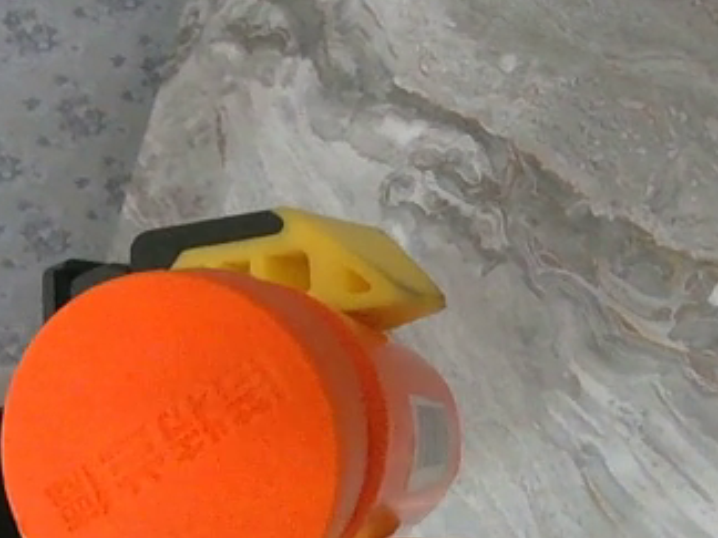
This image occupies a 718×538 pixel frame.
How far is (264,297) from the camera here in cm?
12.0

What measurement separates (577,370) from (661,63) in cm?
15.1

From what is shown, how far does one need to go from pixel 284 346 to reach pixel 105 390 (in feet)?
0.087

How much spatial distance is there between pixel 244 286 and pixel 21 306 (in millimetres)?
735

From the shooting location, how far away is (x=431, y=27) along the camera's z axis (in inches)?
20.47

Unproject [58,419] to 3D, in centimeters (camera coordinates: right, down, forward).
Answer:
(-4.2, 2.1, 12.0)

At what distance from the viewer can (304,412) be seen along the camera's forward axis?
0.112 m

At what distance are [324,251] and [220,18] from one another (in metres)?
0.550

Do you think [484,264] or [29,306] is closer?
[484,264]

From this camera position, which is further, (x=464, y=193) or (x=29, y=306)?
(x=29, y=306)

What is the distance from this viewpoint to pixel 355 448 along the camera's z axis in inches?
4.71

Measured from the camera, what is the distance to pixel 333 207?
56.0cm

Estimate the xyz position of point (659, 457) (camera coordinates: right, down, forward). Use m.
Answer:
(0.133, 0.083, 0.384)

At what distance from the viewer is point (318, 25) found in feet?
1.958

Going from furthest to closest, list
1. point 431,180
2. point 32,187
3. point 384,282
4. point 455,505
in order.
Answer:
point 32,187, point 431,180, point 455,505, point 384,282

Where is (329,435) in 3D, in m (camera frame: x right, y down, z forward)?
(-0.004, 0.021, 0.111)

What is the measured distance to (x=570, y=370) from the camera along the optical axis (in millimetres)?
421

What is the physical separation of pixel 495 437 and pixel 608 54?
0.201m

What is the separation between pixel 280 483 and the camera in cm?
11.1

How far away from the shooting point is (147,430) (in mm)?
116

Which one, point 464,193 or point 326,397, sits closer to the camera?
point 326,397

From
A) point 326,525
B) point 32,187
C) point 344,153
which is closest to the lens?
point 326,525

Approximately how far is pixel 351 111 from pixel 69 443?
0.460 meters
